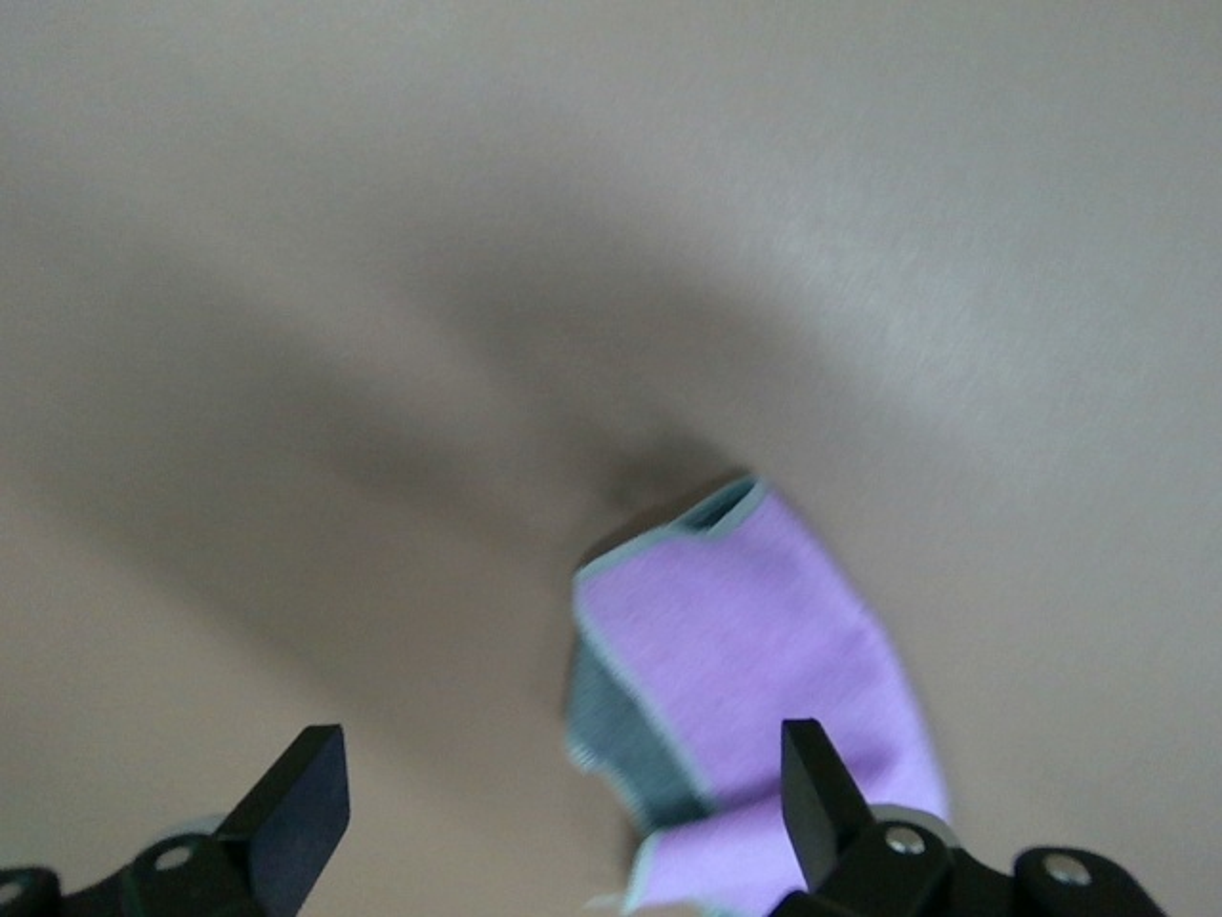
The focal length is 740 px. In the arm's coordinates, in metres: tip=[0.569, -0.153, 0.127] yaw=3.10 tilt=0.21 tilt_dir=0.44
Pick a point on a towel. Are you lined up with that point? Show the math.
Towel: at (722, 629)
Spot straight below the gripper: (642, 554)
Error right in the image ~ 0.030 m
Error up in the image ~ -0.027 m
Image right, in the arm's axes = (cos(yaw), sin(yaw)) = (cos(3.10), sin(3.10)) = (-0.999, 0.042)
Image up, in the arm's axes = (-sin(yaw), cos(yaw)) = (-0.042, -0.999)
Move = error right * image right + error up * image up = 0.030 * (-0.999, 0.042) + (-0.027) * (-0.042, -0.999) = (-0.029, 0.028) m
Goal = tip + move = (0.569, -0.153) + (-0.029, 0.028) = (0.540, -0.125) m
Length of the move = sqrt((-0.029)**2 + 0.028**2) = 0.040 m
Lined up (within 0.02 m)? 0.040 >= 0.02, so no
